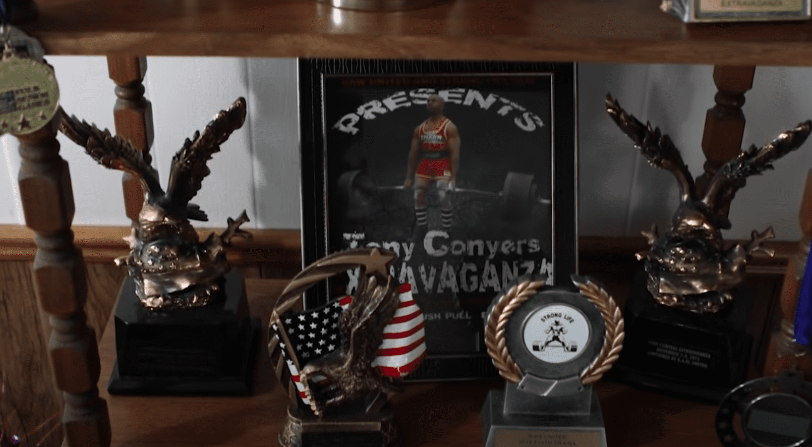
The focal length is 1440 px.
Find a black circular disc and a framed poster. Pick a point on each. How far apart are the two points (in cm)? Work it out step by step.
Black circular disc: at (556, 333), depth ≈ 113.7 cm
Framed poster: at (443, 183), depth ≈ 122.7 cm
Difference across the image ≈ 14.8 cm
Depth difference = 122.7 - 113.7 = 9.0 cm
Straight-line distance = √(difference across the image² + depth difference²) = √(14.8² + 9.0²) = 17.3 cm
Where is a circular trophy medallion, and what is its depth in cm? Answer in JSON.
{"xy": [553, 335], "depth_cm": 113.7}
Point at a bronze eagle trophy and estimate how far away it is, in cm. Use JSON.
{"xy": [170, 213], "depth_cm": 119.4}
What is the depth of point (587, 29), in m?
1.037
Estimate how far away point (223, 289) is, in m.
1.243
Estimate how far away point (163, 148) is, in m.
1.388
